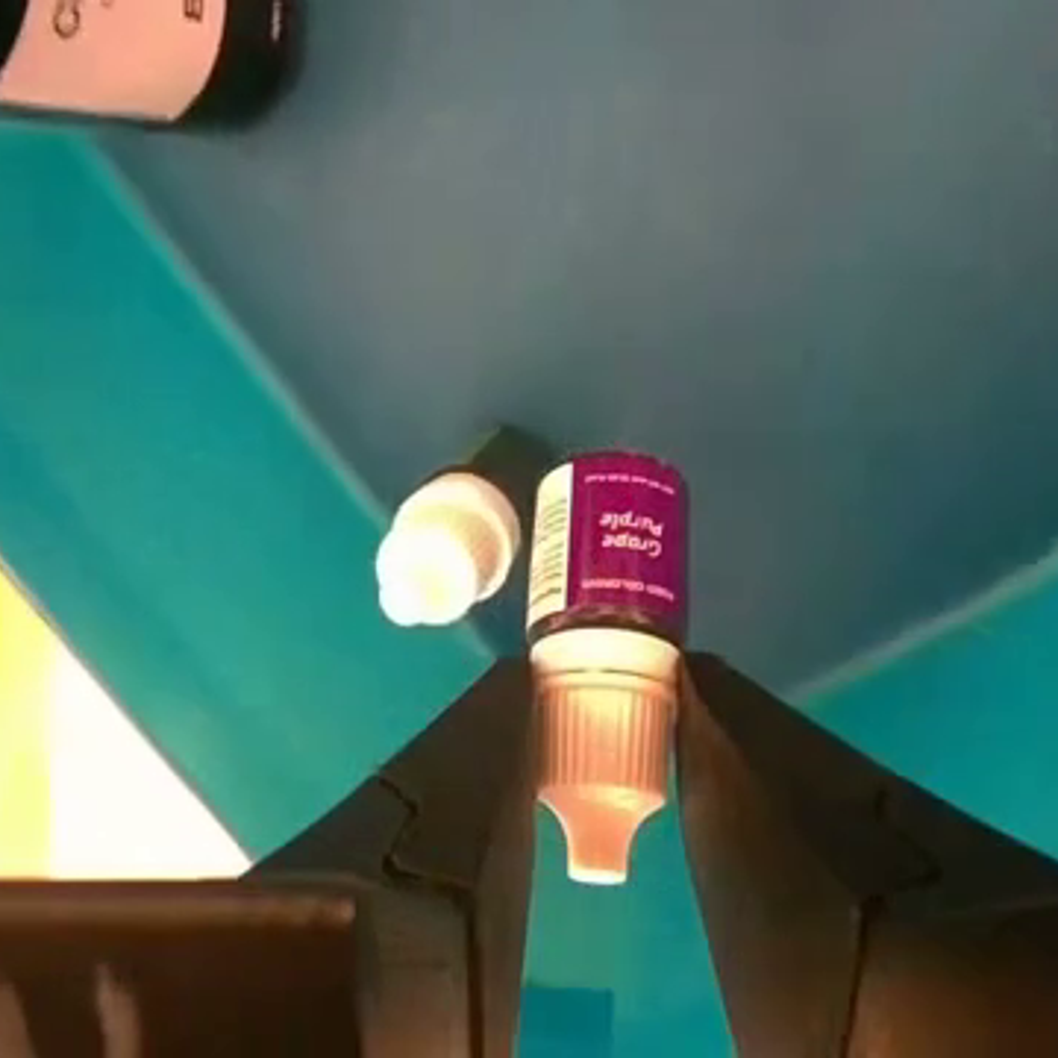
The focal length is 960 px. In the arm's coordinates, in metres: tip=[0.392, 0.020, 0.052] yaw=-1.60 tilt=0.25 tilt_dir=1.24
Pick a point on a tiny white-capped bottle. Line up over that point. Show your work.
Tiny white-capped bottle: pixel (609, 583)
Where the gripper would land: (615, 704)
Offset right in the picture: about 0.000 m
Offset up in the picture: about 0.016 m
Picture right, in the arm's axes = (cos(yaw), sin(yaw)) = (cos(-1.60), sin(-1.60)) = (-0.029, -1.000)
Picture up, in the arm's axes = (-sin(yaw), cos(yaw)) = (1.000, -0.029)
Move = offset right * picture right + offset up * picture up = 0.000 * (-0.029, -1.000) + 0.016 * (1.000, -0.029) = (0.016, 0.000) m
Target = tip + move = (0.392, 0.020) + (0.016, 0.000) = (0.408, 0.020) m
Length of the move = sqrt(0.016^2 + 0.000^2) = 0.016 m
Lined up already (within 0.02 m)? 0.016 < 0.02, so yes
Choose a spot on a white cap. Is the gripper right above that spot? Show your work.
White cap: pixel (451, 542)
Where the gripper would land: (615, 704)
Offset right in the picture: about -0.023 m
Offset up in the picture: about 0.014 m
Picture right, in the arm's axes = (cos(yaw), sin(yaw)) = (cos(-1.60), sin(-1.60)) = (-0.029, -1.000)
Picture up, in the arm's axes = (-sin(yaw), cos(yaw)) = (1.000, -0.029)
Move = offset right * picture right + offset up * picture up = -0.023 * (-0.029, -1.000) + 0.014 * (1.000, -0.029) = (0.015, 0.023) m
Target = tip + move = (0.392, 0.020) + (0.015, 0.023) = (0.407, 0.043) m
Length of the move = sqrt(0.015^2 + 0.023^2) = 0.027 m
Lined up (within 0.02 m)? 0.027 >= 0.02, so no
